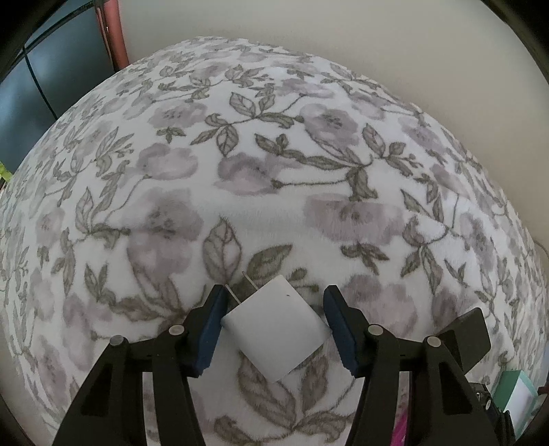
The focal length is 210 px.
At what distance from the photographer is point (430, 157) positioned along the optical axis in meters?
0.18

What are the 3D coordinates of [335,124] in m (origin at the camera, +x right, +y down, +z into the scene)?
(0.063, -0.113, 0.186)

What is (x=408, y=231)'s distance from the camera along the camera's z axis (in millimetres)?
135

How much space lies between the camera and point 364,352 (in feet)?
0.21

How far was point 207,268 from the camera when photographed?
0.409 ft

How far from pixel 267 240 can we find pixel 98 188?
17.0 centimetres

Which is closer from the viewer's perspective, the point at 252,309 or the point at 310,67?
the point at 252,309

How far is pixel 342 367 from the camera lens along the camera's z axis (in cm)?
10.6

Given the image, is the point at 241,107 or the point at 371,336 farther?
the point at 241,107

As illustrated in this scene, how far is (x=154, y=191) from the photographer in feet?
0.44

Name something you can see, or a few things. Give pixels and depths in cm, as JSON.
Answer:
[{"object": "white plug charger", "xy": [278, 329], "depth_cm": 9.3}, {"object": "floral blanket", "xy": [275, 206], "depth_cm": 12.9}]

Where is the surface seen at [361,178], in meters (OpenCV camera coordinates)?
(0.073, -0.047, 0.159)

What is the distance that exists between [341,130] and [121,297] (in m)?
0.24

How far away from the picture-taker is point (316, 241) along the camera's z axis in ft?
0.44

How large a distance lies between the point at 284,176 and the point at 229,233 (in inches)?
2.41

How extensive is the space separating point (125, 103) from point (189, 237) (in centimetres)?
26.4

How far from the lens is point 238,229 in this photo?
134 millimetres

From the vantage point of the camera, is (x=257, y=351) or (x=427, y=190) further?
(x=427, y=190)
